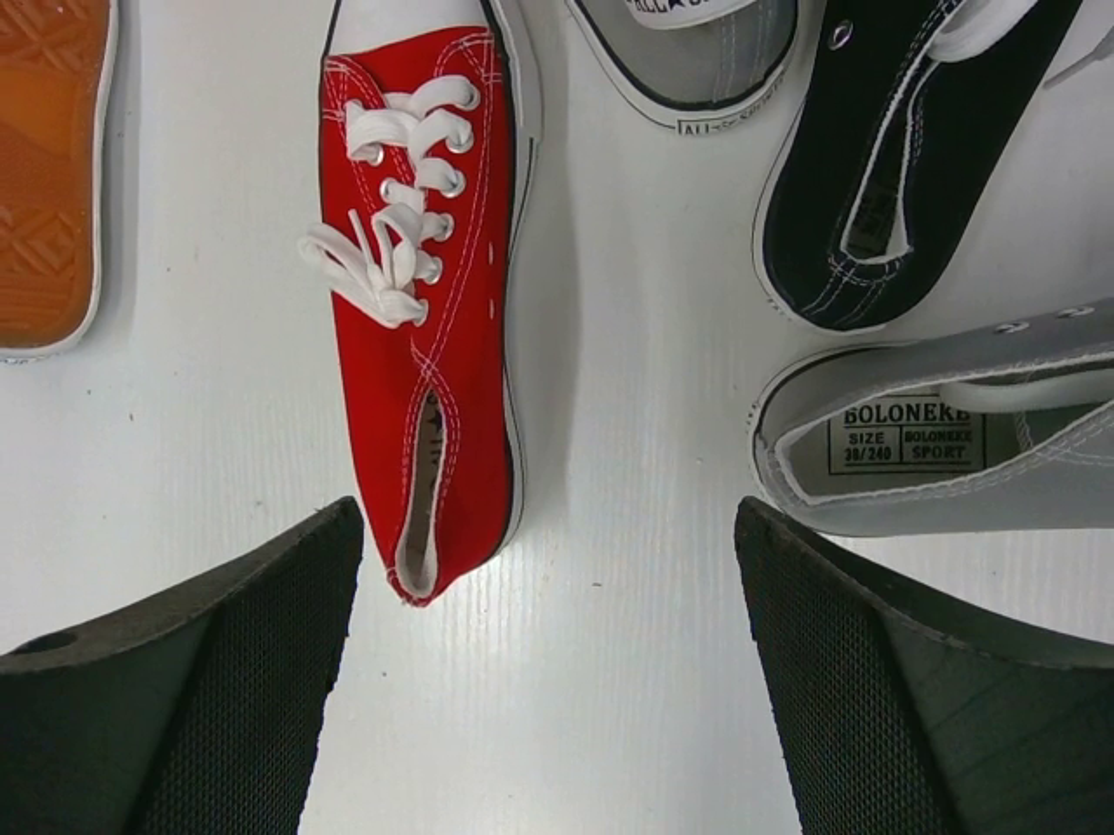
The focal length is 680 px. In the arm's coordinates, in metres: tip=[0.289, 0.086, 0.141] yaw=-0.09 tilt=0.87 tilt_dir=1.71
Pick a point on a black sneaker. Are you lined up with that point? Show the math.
Black sneaker: at (923, 86)
Spot straight below the gripper: (630, 464)
Gap right in the image ≈ 0.092 m
Gap up in the image ≈ 0.115 m
Image right, in the arm's axes = (cos(yaw), sin(yaw)) = (cos(-0.09), sin(-0.09)) = (0.996, -0.090)
Image up, in the arm's axes = (-sin(yaw), cos(yaw)) = (0.090, 0.996)
Move = gap right × image right + gap up × image up = 0.092 × (0.996, -0.090) + 0.115 × (0.090, 0.996) = (0.102, 0.106) m
New position = tip + move = (0.289, 0.086) + (0.102, 0.106) = (0.391, 0.192) m
Distance to move = √(0.102² + 0.106²) = 0.147 m
Lined up (within 0.02 m)? 0.147 ≥ 0.02, so no
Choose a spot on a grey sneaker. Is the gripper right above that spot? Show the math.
Grey sneaker: at (980, 430)
Spot straight below the gripper: (630, 464)
Gap right in the image ≈ 0.121 m
Gap up in the image ≈ 0.015 m
Image right, in the arm's axes = (cos(yaw), sin(yaw)) = (cos(-0.09), sin(-0.09)) = (0.996, -0.090)
Image up, in the arm's axes = (-sin(yaw), cos(yaw)) = (0.090, 0.996)
Move = gap right × image right + gap up × image up = 0.121 × (0.996, -0.090) + 0.015 × (0.090, 0.996) = (0.122, 0.004) m
New position = tip + move = (0.289, 0.086) + (0.122, 0.004) = (0.411, 0.090) m
Distance to move = √(0.122² + 0.004²) = 0.122 m
Lined up (within 0.02 m)? 0.122 ≥ 0.02, so no
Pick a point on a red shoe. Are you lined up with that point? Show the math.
Red shoe: at (430, 96)
Spot straight below the gripper: (630, 464)
Gap right in the image ≈ -0.062 m
Gap up in the image ≈ 0.132 m
Image right, in the arm's axes = (cos(yaw), sin(yaw)) = (cos(-0.09), sin(-0.09)) = (0.996, -0.090)
Image up, in the arm's axes = (-sin(yaw), cos(yaw)) = (0.090, 0.996)
Move = gap right × image right + gap up × image up = -0.062 × (0.996, -0.090) + 0.132 × (0.090, 0.996) = (-0.050, 0.137) m
New position = tip + move = (0.289, 0.086) + (-0.050, 0.137) = (0.239, 0.223) m
Distance to move = √((-0.050)² + 0.137²) = 0.146 m
Lined up (within 0.02 m)? 0.146 ≥ 0.02, so no
